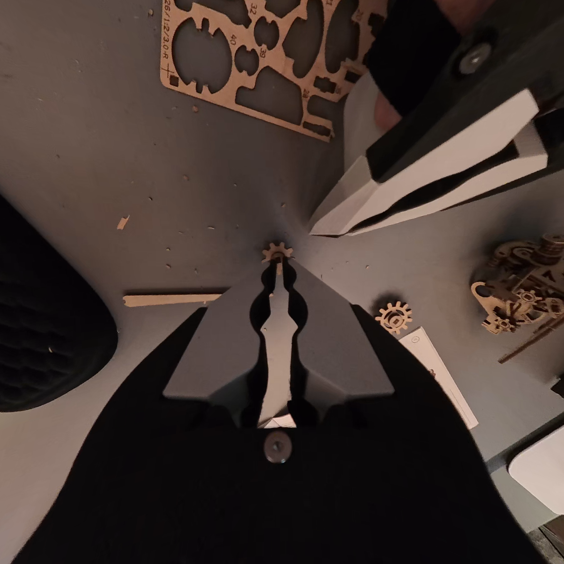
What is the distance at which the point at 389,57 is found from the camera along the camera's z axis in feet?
0.271

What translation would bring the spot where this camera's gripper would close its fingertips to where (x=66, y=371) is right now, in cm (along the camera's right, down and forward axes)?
(-14.6, 7.4, 0.9)

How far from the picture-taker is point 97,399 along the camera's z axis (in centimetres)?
19.5

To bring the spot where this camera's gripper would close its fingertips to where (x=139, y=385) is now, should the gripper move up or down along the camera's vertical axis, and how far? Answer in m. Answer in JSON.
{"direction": "down", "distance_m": 0.042}

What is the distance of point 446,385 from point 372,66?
24.8cm

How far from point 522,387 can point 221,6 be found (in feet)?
1.204

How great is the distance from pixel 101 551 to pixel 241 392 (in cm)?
3.8

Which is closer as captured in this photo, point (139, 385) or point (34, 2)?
point (139, 385)

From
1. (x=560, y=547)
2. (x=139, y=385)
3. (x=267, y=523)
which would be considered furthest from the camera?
(x=560, y=547)

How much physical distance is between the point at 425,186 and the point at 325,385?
100mm

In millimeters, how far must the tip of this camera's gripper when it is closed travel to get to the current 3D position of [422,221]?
104

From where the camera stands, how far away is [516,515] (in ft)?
0.981

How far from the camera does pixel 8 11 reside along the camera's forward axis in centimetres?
11.5

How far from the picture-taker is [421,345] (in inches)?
7.88

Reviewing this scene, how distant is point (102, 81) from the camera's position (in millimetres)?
126

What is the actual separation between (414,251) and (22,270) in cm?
25.2

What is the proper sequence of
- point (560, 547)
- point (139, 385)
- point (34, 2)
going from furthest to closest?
point (560, 547) → point (34, 2) → point (139, 385)

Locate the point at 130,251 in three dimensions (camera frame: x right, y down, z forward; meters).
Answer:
(-0.101, -0.021, 0.157)

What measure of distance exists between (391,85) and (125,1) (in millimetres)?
139

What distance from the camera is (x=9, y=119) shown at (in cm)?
12.9

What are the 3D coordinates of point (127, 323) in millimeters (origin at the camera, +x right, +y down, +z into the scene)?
(-114, 30, 175)

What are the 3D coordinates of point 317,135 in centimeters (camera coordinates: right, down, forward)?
(2.1, -8.7, 14.0)

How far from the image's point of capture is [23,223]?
5.66 inches

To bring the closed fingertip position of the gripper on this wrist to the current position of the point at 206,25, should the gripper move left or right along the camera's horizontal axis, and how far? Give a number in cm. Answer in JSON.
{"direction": "left", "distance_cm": 3.7}

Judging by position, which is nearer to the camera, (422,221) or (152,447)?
(152,447)

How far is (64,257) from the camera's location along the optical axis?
155mm

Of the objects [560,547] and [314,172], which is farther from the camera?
[560,547]
